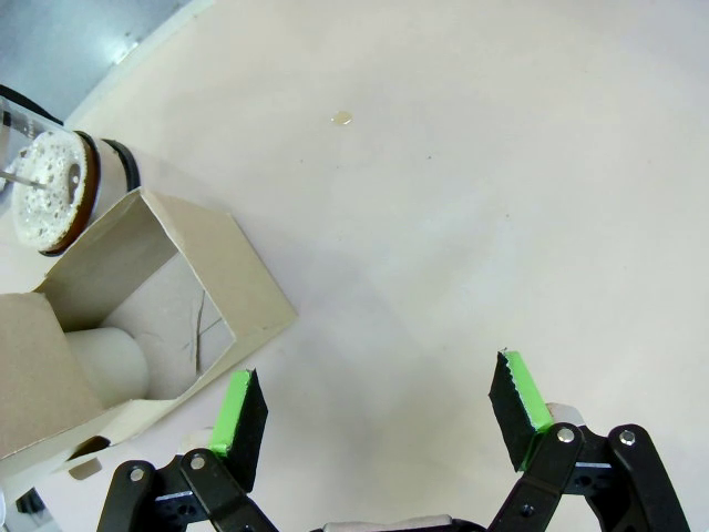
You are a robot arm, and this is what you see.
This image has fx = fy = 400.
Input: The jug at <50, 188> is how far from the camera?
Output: Around 189 mm
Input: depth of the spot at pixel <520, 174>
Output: Around 228 mm
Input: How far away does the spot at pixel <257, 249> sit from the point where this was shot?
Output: Around 252 mm
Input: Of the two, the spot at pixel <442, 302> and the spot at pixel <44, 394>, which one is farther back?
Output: The spot at pixel <442, 302>
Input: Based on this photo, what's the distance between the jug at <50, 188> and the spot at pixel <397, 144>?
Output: Around 217 mm
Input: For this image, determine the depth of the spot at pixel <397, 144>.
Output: Around 241 mm
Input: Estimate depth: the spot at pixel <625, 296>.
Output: Around 214 mm
